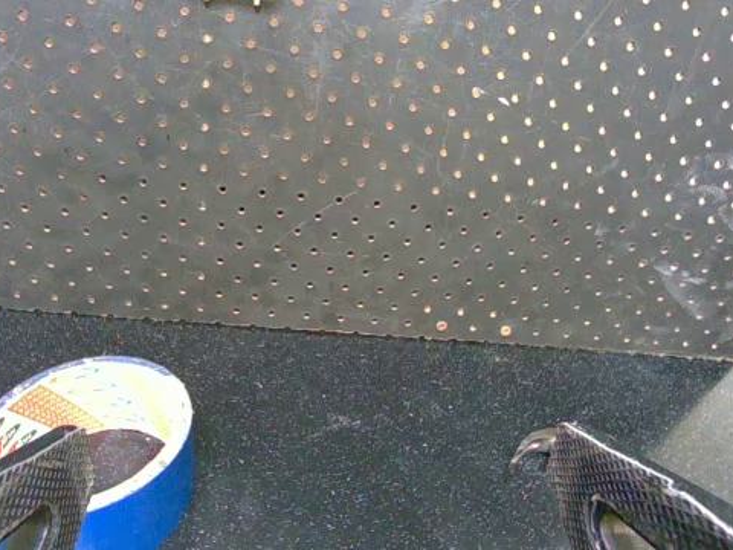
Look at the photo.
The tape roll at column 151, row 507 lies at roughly 7.8 in from the camera.
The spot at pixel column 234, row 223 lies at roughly 12.8 in from the camera.
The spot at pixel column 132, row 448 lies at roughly 9.9 in from the camera.
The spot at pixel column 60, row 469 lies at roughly 3.2 in from the camera.
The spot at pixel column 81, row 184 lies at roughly 11.9 in from the camera.
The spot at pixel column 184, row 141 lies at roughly 11.8 in from the camera.
